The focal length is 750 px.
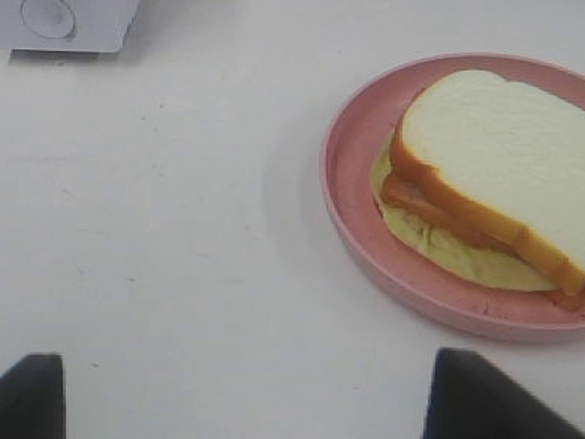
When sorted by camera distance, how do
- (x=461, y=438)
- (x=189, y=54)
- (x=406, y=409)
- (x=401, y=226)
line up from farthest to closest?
(x=189, y=54)
(x=401, y=226)
(x=406, y=409)
(x=461, y=438)

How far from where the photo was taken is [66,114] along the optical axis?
1.644 ft

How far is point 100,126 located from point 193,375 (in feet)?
0.647

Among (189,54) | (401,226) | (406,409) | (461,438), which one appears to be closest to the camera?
(461,438)

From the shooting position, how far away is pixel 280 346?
0.395 m

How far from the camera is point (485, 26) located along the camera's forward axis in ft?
1.893

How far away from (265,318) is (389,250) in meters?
0.079

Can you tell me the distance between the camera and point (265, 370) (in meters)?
0.386

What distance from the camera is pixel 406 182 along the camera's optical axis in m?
0.418

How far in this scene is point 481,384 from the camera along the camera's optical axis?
106 millimetres

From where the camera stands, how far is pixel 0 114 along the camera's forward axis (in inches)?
19.61

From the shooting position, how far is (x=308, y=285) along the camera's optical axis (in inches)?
16.59

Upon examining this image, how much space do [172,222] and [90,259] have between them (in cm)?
5.3

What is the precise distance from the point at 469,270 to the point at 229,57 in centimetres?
24.6

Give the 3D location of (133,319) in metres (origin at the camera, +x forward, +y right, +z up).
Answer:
(0.402, -0.086, -0.054)

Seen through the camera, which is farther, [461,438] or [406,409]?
[406,409]

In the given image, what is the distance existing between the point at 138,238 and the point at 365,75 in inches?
8.21

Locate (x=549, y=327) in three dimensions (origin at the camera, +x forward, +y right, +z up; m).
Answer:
(0.370, 0.123, -0.052)

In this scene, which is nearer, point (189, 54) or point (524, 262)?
point (524, 262)

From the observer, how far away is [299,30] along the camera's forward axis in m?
0.567

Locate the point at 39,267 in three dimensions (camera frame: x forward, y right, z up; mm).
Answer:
(421, -145, -27)

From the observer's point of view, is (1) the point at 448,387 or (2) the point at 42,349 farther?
(2) the point at 42,349

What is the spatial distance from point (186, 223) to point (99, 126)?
0.105m
